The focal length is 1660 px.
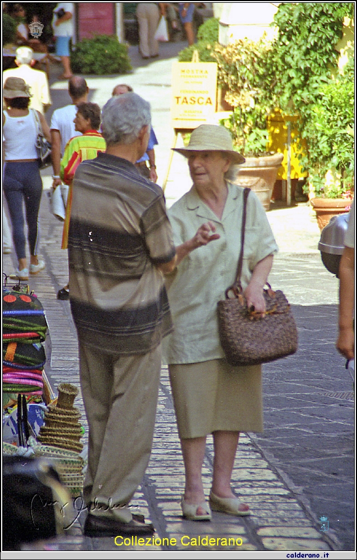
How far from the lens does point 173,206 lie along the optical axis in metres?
7.49

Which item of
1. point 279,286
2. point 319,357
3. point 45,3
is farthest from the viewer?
point 45,3

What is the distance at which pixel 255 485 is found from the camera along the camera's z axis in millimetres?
8086

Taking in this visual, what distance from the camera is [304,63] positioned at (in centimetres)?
2252

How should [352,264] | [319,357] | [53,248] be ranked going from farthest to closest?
[53,248] → [319,357] → [352,264]

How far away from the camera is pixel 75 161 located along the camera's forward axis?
44.7 ft

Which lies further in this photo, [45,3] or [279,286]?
[45,3]

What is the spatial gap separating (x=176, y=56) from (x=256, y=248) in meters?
42.8

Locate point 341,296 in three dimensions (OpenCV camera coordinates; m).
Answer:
(0.63, 0.06, 6.44)

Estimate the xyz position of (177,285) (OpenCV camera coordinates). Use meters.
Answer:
(0.00, 0.02, 7.29)

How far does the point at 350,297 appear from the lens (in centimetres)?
636

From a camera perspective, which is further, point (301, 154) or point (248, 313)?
point (301, 154)

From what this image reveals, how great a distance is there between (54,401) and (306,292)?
26.8ft

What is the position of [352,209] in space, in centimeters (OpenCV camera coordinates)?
(68, -27, 649)

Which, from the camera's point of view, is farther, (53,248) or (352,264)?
(53,248)

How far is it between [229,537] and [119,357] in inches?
37.3

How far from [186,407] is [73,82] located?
8466mm

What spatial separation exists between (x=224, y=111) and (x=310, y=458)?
58.8 ft

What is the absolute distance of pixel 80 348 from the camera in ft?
22.6

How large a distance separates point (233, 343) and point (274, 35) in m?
17.9

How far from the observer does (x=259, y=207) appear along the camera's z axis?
7.53 m

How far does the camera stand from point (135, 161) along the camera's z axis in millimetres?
6816

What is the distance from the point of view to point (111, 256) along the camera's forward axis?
21.4 ft
